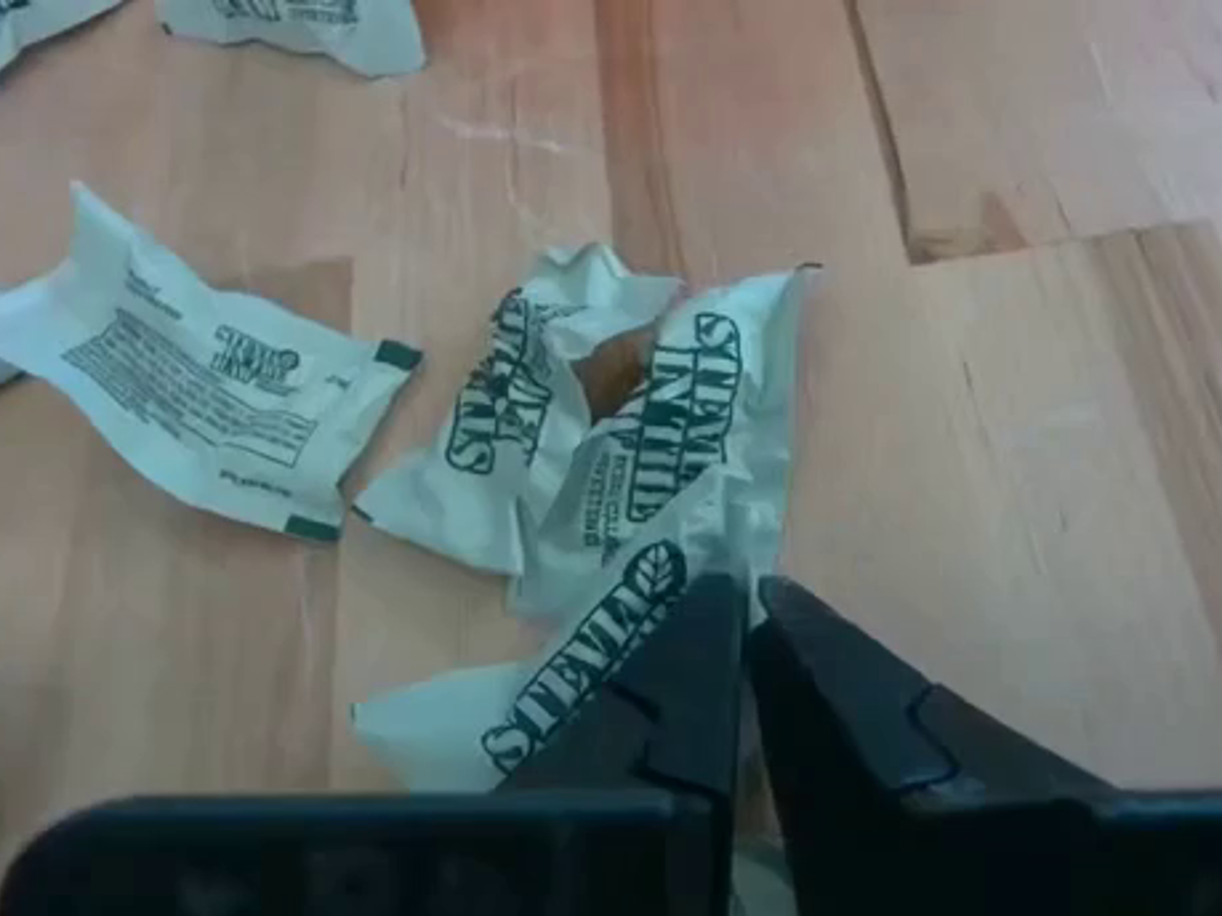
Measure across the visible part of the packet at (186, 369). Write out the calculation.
Actual size ≈ 5.6 cm
Edges: (21, 288), (357, 454)
Size in pixels = √((357 − 21)² + (454 − 288)²) = 375 px
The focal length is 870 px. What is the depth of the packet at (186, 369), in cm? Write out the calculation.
Distance = focal length × actual size / size in pixels = 870 × 5.6 / 375 = 13.0 cm
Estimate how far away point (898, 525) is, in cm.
11.4
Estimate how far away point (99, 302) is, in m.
0.13
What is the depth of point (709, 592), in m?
0.10
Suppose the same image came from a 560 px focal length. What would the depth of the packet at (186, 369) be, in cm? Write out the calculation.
Distance = focal length × actual size / size in pixels = 560 × 5.6 / 375 = 8.4 cm
